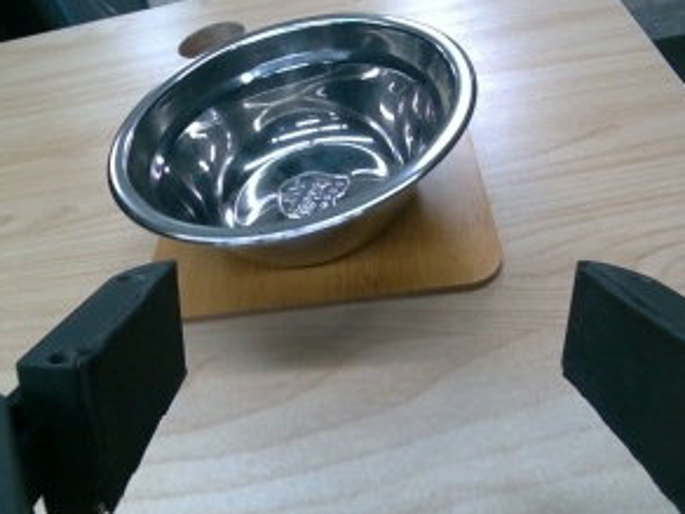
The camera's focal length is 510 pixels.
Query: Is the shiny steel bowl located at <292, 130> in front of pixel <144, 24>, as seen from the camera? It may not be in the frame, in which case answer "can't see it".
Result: yes
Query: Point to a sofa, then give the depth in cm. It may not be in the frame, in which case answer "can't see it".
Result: can't see it
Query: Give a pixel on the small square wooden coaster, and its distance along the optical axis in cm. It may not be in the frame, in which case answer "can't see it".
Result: <423, 252>, 19.0 centimetres
